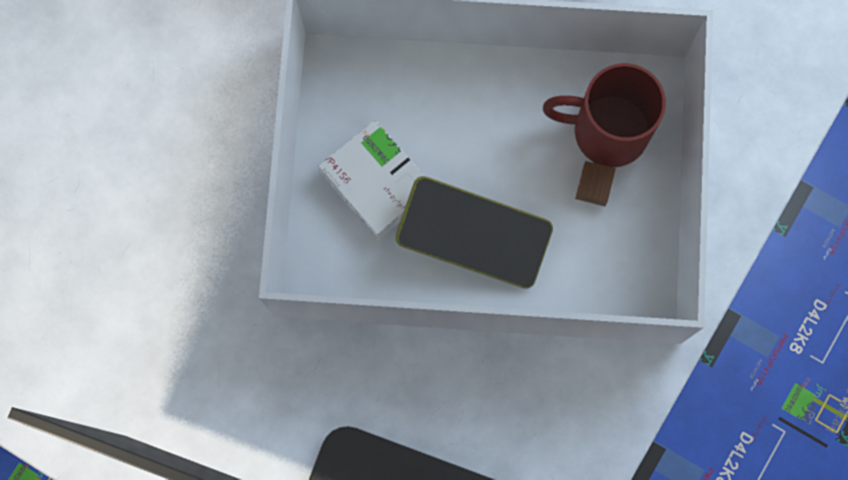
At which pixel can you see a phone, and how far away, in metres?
[474,232], 1.319 metres

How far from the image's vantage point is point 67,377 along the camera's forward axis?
133.5 cm

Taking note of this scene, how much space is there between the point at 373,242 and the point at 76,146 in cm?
31.8

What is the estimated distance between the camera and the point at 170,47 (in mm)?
1401

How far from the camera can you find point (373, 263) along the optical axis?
1351mm

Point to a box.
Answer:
(372, 178)

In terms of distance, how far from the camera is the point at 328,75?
139.0cm

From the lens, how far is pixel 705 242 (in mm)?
1233

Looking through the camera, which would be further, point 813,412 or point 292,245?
point 813,412

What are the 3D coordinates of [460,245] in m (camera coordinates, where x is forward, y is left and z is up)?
(1.316, -0.035, -0.005)

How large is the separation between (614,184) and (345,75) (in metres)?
0.294

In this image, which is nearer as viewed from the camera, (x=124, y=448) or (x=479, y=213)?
(x=124, y=448)

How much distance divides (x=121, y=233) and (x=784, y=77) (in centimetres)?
68.9

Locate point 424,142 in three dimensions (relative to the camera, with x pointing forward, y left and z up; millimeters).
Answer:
(1375, -1, 98)

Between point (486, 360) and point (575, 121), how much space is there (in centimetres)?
25.2

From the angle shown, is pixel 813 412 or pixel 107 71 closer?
pixel 107 71

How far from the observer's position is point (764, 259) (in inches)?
84.33

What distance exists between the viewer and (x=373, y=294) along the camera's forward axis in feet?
4.413

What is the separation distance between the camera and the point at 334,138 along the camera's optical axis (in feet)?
4.518
